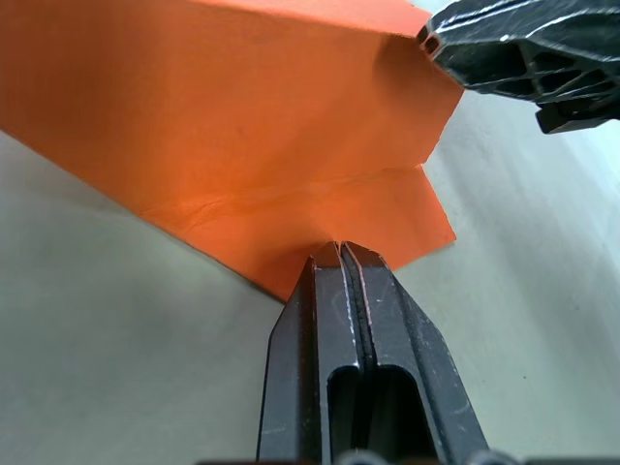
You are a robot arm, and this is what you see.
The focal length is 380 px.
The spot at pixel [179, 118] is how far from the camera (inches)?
In camera coordinates, the spot at pixel [179, 118] has a depth of 3.0 in.
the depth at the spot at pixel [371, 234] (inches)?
The spot at pixel [371, 234] lies at roughly 4.6 in from the camera.
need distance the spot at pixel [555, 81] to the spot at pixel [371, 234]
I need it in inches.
Measured point to point, the spot at pixel [555, 81] and the spot at pixel [371, 234] are 2.5 in apart.
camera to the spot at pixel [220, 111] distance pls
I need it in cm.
Along the camera's viewing axis, the spot at pixel [220, 111] is 8.0 cm out.
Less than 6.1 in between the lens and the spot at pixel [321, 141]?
yes
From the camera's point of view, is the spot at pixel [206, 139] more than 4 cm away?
yes
